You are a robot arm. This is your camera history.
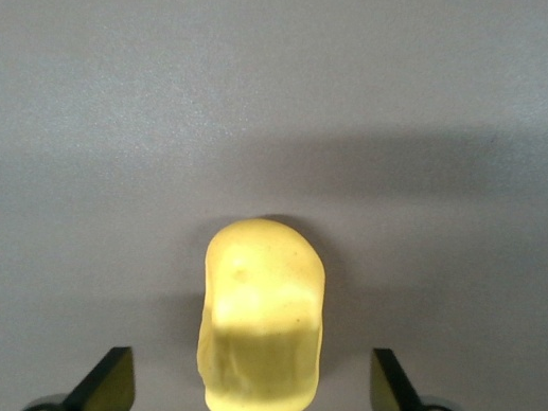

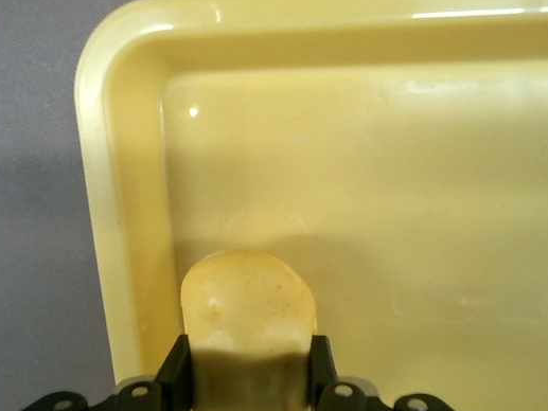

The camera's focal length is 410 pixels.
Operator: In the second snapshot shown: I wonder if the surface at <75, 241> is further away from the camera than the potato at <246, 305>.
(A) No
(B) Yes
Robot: B
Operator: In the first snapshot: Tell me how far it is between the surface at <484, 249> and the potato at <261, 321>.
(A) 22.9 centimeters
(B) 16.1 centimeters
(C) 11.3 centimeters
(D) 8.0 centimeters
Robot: C
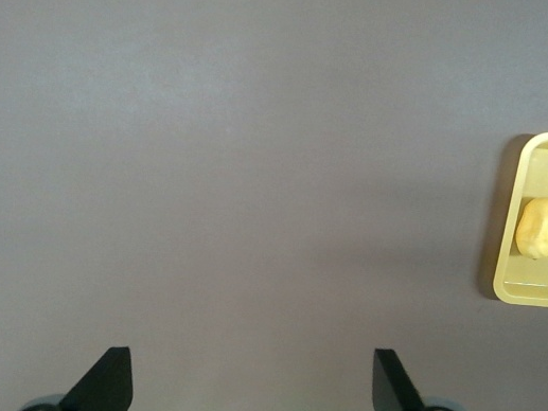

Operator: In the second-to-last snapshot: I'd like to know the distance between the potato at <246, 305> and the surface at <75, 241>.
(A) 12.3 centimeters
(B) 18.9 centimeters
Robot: A
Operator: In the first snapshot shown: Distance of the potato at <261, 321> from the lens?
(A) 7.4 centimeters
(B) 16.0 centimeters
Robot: B
